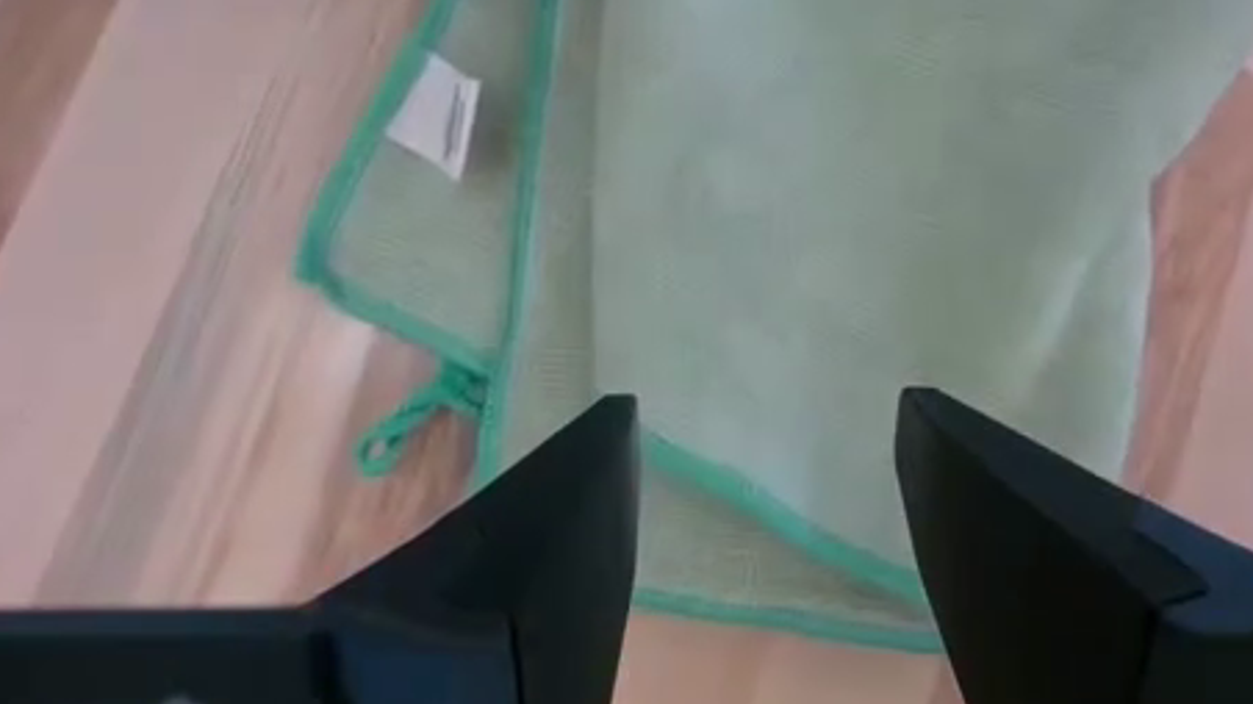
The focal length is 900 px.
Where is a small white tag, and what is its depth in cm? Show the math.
Location: (439, 117)
Edges: (420, 157), (468, 76)
Span in the image = √((468 − 420)² + (157 − 76)²) = 94 px
Physical span ≈ 2.5 cm
Distance = focal length × physical span / span in the image = 900 × 2.5 / 94 = 23.9 cm
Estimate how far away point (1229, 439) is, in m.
0.243
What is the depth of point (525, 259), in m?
0.234
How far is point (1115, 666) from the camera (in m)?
0.062
